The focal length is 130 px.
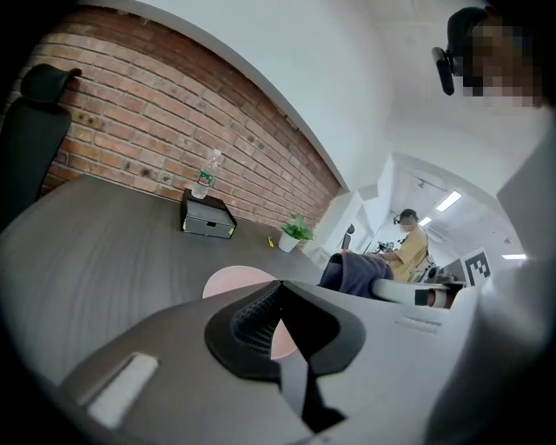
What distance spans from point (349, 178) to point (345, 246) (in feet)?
4.451

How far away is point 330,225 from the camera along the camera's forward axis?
4.609ft

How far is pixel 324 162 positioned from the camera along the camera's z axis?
3.434 feet

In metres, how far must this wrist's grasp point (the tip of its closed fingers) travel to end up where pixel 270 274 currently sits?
0.384

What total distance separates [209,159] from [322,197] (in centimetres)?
108.2

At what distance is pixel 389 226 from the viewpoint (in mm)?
3548

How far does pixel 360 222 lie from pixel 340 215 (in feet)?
4.249

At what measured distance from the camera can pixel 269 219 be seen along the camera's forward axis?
0.982m

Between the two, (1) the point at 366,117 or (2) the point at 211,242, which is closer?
(2) the point at 211,242

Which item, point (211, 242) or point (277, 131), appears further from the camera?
point (277, 131)

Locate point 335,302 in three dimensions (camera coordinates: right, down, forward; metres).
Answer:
(0.034, 0.050, 0.066)

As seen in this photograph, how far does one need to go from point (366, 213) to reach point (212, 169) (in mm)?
2347

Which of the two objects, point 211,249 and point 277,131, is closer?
point 211,249

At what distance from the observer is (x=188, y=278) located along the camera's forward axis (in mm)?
260

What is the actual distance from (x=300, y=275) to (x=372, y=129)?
1.521 m

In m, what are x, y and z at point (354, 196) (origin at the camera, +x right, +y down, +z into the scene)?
(0.848, -0.242, 1.331)

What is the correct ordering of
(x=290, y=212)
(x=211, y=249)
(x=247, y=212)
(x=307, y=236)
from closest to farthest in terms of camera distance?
(x=211, y=249), (x=307, y=236), (x=247, y=212), (x=290, y=212)

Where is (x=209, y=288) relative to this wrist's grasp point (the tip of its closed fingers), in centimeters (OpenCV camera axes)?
(-15.5, 9.8, 13.3)

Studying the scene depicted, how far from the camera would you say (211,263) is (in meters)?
0.349

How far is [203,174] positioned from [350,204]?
1397mm

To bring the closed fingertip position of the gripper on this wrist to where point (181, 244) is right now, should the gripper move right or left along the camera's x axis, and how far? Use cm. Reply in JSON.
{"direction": "left", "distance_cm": 30.1}

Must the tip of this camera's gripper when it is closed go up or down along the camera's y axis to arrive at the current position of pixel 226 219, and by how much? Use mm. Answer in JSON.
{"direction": "up", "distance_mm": 50}

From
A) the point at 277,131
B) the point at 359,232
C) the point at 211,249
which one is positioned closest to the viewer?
the point at 211,249

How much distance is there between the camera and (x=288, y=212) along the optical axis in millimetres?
1074

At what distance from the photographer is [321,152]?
33.62 inches

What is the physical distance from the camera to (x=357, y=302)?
0.203ft

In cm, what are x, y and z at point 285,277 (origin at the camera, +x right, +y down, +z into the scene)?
(2.7, 23.1, 48.6)
